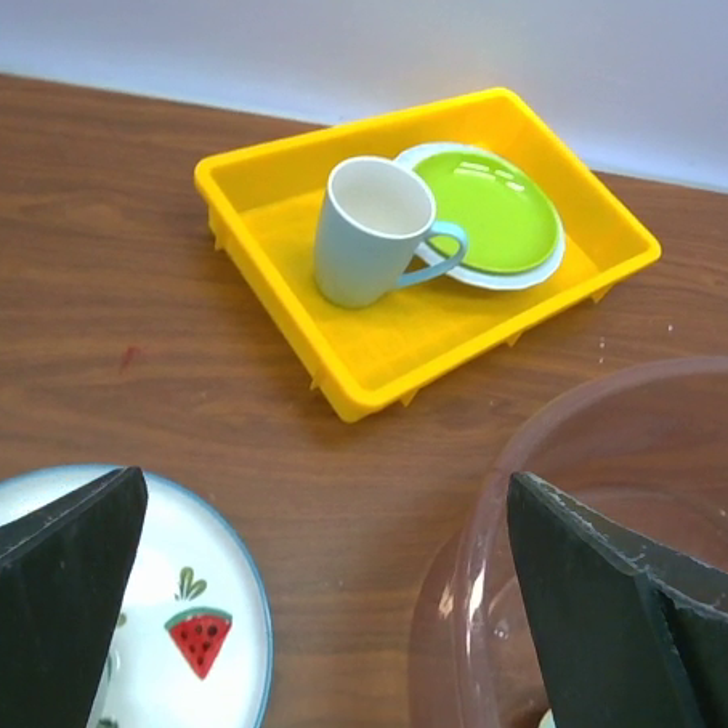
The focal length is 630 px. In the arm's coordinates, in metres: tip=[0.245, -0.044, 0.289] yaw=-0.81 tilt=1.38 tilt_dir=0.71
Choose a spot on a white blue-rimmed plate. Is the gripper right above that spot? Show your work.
White blue-rimmed plate: pixel (185, 696)
Where the gripper would land: (234, 634)
Offset right in the image ≈ -0.023 m
Offset up in the image ≈ -0.031 m
Image right, in the arm's axes = (cos(yaw), sin(yaw)) = (cos(-0.81), sin(-0.81)) = (0.689, -0.724)
Image up, in the arm's axes = (-sin(yaw), cos(yaw)) = (0.724, 0.689)
Move = offset right · image right + offset up · image up = -0.023 · (0.689, -0.724) + (-0.031) · (0.724, 0.689) = (-0.038, -0.005) m
Target = tip + move = (0.245, -0.044) + (-0.038, -0.005) = (0.207, -0.049) m
Length of the move = √((-0.038)² + (-0.005)²) = 0.038 m
Lined up (within 0.02 m)? 0.038 ≥ 0.02, so no
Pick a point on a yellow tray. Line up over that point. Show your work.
Yellow tray: pixel (374, 355)
Where the gripper would land: (234, 634)
Offset right in the image ≈ 0.096 m
Offset up in the image ≈ 0.227 m
Image right, in the arm's axes = (cos(yaw), sin(yaw)) = (cos(-0.81), sin(-0.81)) = (0.689, -0.724)
Image up, in the arm's axes = (-sin(yaw), cos(yaw)) = (0.724, 0.689)
Move = offset right · image right + offset up · image up = 0.096 · (0.689, -0.724) + 0.227 · (0.724, 0.689) = (0.230, 0.087) m
Target = tip + move = (0.245, -0.044) + (0.230, 0.087) = (0.475, 0.043) m
Length of the move = √(0.230² + 0.087²) = 0.246 m
Lined up before moving (within 0.02 m)? 0.246 ≥ 0.02, so no
